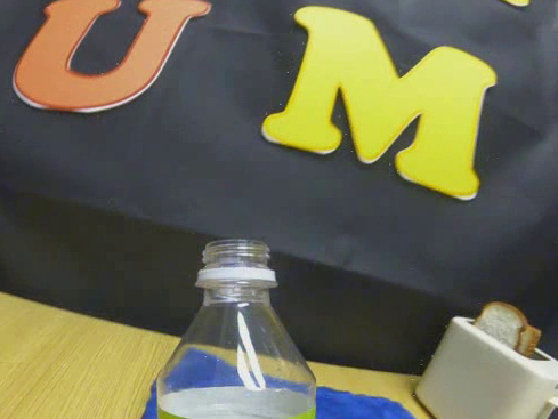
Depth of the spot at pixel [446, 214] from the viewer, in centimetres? 47.3 centimetres.
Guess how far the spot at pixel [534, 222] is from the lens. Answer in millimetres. 512 millimetres.
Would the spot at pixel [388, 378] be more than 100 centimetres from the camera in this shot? No.
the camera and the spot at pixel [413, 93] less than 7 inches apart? No.
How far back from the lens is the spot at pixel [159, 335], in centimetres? 42.3 centimetres.
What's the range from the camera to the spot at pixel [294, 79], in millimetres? 440 millimetres.
